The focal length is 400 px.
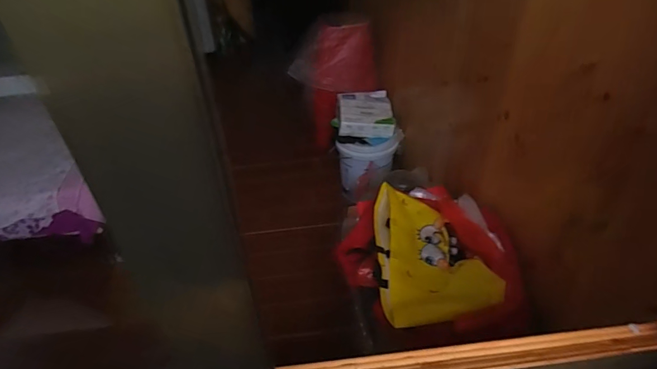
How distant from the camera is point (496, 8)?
119.1 centimetres

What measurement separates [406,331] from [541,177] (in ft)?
1.670

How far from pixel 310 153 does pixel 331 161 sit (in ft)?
0.462

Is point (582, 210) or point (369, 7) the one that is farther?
point (369, 7)

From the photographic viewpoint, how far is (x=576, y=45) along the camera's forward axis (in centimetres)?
86.7

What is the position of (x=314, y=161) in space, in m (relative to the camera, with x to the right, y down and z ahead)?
(-0.082, -0.135, 2.352)

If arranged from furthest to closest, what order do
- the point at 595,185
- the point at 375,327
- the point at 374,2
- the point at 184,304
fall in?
1. the point at 374,2
2. the point at 375,327
3. the point at 595,185
4. the point at 184,304

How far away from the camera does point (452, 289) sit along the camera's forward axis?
113.5 centimetres

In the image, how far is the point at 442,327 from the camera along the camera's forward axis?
1.028m

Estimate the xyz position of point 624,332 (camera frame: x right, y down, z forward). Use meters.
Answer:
(0.300, 0.151, 0.425)

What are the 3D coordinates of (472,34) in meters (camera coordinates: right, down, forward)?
(0.460, -0.480, 1.332)

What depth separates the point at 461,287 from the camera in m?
1.127

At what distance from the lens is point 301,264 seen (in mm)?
1771

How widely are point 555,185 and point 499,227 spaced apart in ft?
0.949

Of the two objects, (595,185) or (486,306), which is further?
(486,306)

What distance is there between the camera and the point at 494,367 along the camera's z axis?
0.398 m

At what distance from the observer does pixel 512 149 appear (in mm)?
1141

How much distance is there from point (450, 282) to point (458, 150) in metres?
0.626

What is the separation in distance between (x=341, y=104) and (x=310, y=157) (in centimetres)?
44.0

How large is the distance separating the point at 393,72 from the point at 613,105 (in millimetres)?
1520

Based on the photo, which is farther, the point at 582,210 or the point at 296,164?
the point at 296,164

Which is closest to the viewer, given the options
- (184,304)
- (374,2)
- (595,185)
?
(184,304)

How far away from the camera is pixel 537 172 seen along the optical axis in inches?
41.08
